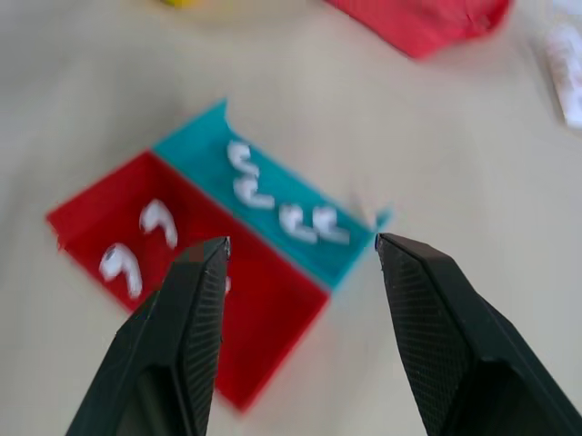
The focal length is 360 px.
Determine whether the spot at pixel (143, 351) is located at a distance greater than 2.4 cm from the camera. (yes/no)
yes
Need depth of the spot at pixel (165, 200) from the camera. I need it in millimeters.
242
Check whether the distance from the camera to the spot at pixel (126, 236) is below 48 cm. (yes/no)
yes
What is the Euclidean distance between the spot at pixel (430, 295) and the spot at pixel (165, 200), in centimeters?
20.6
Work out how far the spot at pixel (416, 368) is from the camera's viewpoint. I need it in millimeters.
77
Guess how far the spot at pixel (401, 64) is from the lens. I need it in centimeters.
39.5
